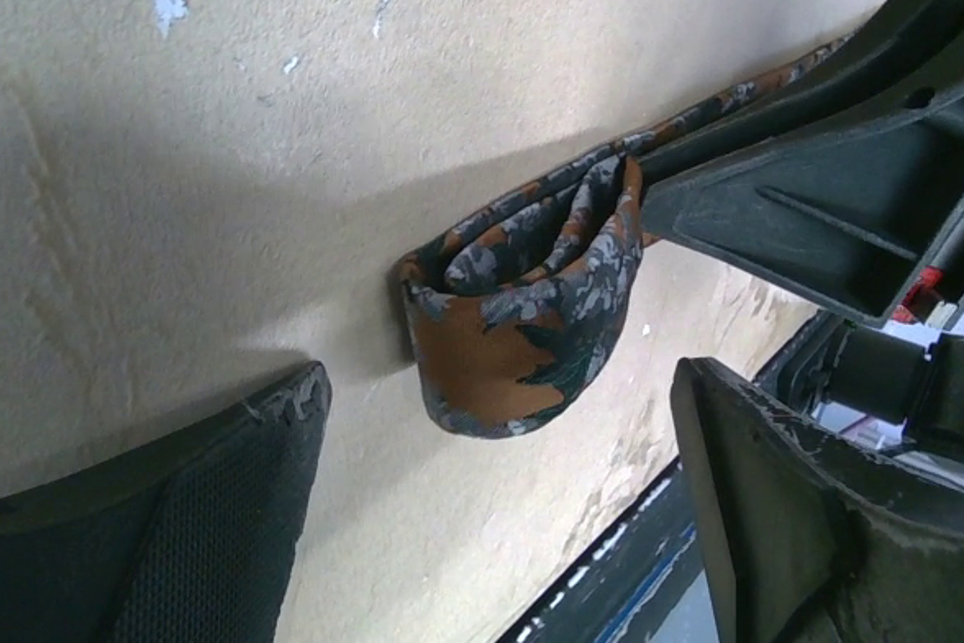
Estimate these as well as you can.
Tell the distance of the fingers tips to the fabric at column 517, row 282. (in m)

0.020 m in a straight line.

